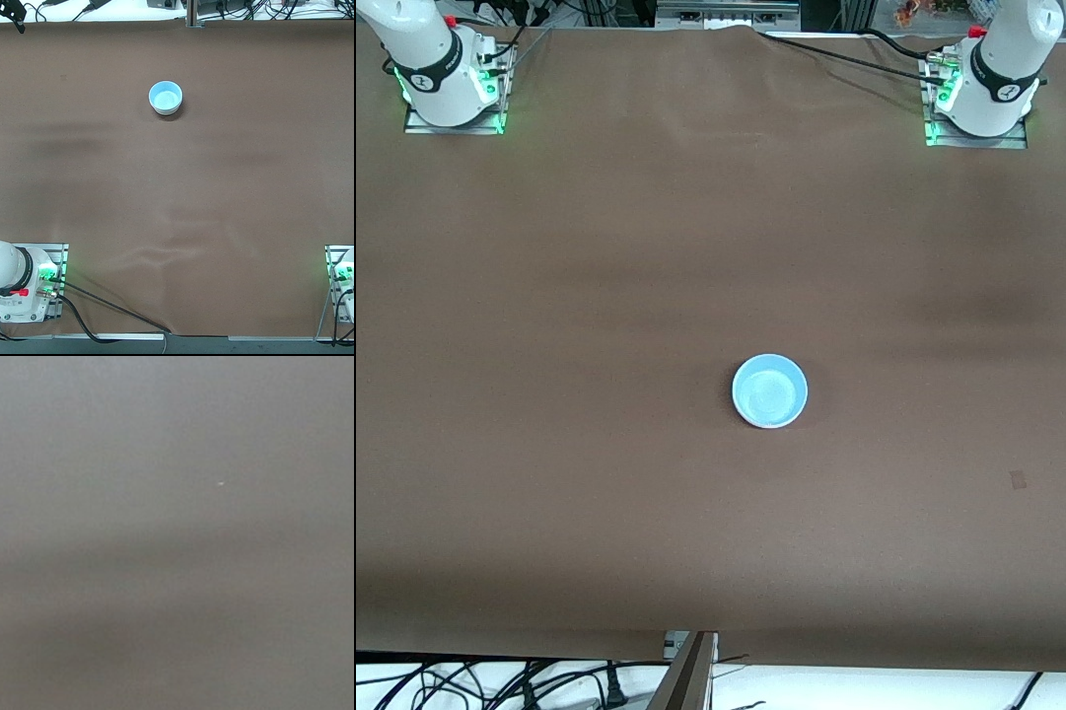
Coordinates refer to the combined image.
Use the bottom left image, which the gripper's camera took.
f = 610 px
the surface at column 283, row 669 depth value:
24 inches.
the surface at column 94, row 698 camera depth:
23 inches.
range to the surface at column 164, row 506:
22 inches.
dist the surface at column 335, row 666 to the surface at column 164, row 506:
9 inches.
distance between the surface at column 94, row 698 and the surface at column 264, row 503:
10 inches.
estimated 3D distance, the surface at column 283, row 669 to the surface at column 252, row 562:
4 inches.
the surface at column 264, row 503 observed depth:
22 inches.
